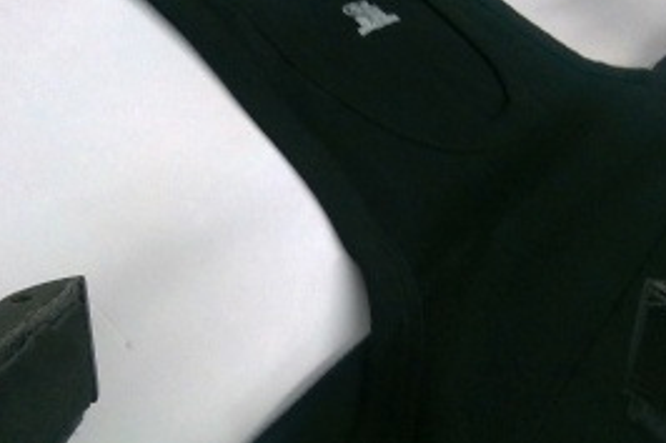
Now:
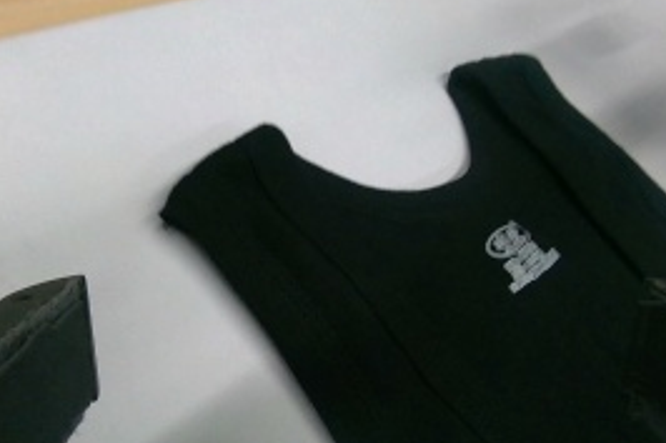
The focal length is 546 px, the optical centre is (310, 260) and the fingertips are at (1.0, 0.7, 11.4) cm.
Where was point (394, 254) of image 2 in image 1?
[276, 6]
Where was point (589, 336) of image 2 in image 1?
[417, 59]
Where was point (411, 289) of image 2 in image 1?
[287, 24]
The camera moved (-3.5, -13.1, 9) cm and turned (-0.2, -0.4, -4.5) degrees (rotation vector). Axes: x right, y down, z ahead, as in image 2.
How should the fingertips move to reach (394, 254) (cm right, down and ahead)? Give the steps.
In image 1: (276, 6)
Lens distortion: small
Corrected for the turn = (276, 6) rotated by (0.2, 0.4, 4.5) degrees = (300, 2)
Parallax in y = 2 − 254 = -252 px
Pixels from centre = 2 − 260 = -258 px
Depth = (focal length × move down − pixels from centre × move ahead) / parallax = (546 × (-13.1) − (-258) × 9) / (-252) = (-7152.6 − (-2322)) / (-252) = -4830.6 / (-252) = 19.2 cm
Right of the camera = (x − centre x) × depth / focal length = (394 − 310) × 19.2 / 546 = 3.0 cm
Down from the camera = (y − centre y) × depth / focal length = (254 − 260) × 19.2 / 546 = -0.2 cm
From the fingertips = (right, down, depth) − fingertips = (3.0, -0.2, 19.2) − (1.0, 0.7, 11.4) = (2.0, -0.9, 7.8) cm
Between the fingers? no
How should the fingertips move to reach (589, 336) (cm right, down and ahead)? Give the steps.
In image 1: (417, 59)
Lens distortion: small
Corrected for the turn = (417, 59) rotated by (0.2, 0.4, 4.5) degrees = (437, 66)
Parallax in y = 66 − 336 = -270 px
Pixels from centre = 66 − 260 = -194 px
Depth = (focal length × move down − pixels from centre × move ahead) / parallax = (546 × (-13.1) − (-194) × 9) / (-270) = (-7152.6 − (-1746)) / (-270) = -5406.6 / (-270) = 20.0 cm
Right of the camera = (x − centre x) × depth / focal length = (589 − 310) × 20.0 / 546 = 10.2 cm
Down from the camera = (y − centre y) × depth / focal length = (336 − 260) × 20.0 / 546 = 2.8 cm
From the fingertips = (right, down, depth) − fingertips = (10.2, 2.8, 20.0) − (1.0, 0.7, 11.4) = (9.2, 2.1, 8.6) cm
Between the fingers? no
